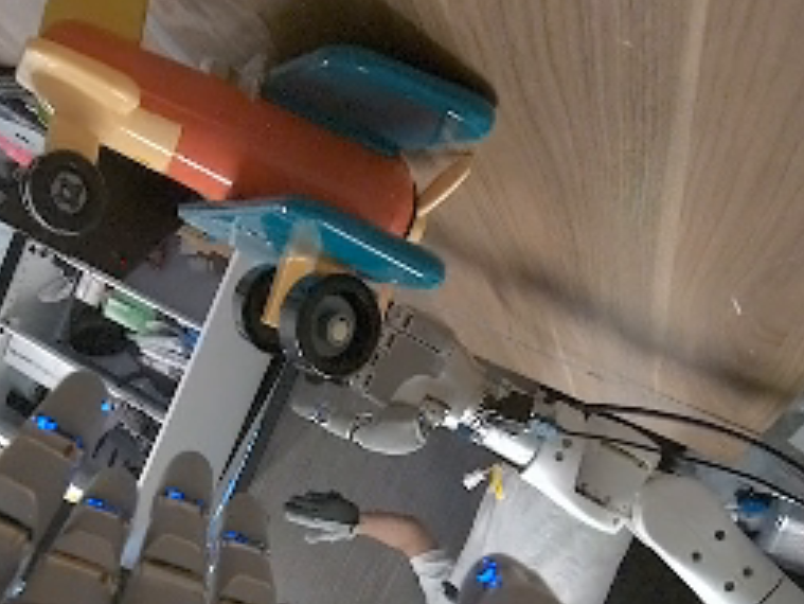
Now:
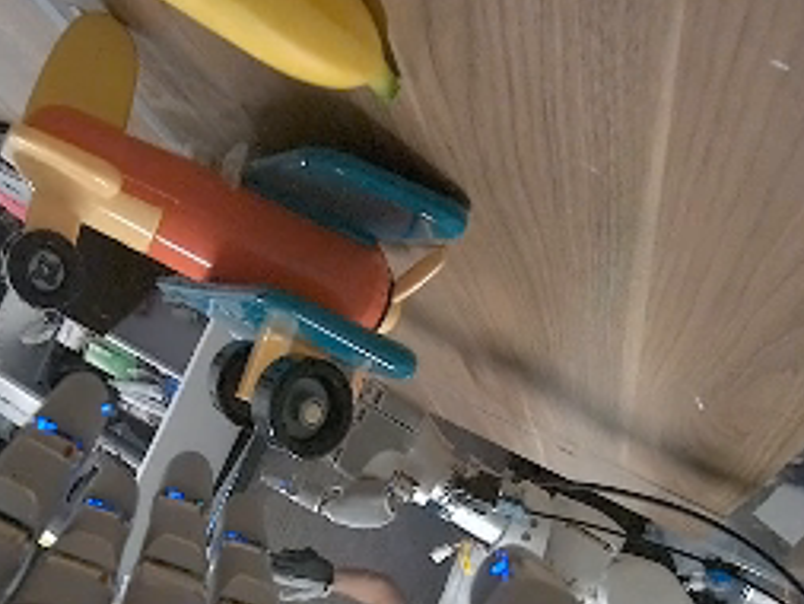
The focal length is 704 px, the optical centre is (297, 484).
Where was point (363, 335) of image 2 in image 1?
[392, 243]
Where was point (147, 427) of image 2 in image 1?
[168, 382]
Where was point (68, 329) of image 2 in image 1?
[86, 282]
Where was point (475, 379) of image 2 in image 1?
[502, 304]
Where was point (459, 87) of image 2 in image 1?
out of view
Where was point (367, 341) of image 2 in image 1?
[395, 249]
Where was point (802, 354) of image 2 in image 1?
out of view
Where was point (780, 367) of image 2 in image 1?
out of view
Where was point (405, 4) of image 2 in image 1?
out of view
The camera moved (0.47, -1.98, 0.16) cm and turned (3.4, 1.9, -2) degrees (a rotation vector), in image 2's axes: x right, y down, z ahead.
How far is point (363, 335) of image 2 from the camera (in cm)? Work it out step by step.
Same point in image 1: (392, 243)
Lens distortion: small, but non-square pixels can throw off triangulation
Depth ≈ 36.2 cm
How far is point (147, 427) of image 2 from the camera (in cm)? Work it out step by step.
Same point in image 1: (168, 382)
Lens distortion: small
Without the rotation = (168, 382) rotated by (-3.4, -1.9, 2) degrees = (148, 419)
Disparity in y = 419 - 427 = -8 px, too small to triangulate
Depth ≈ 225.4 cm
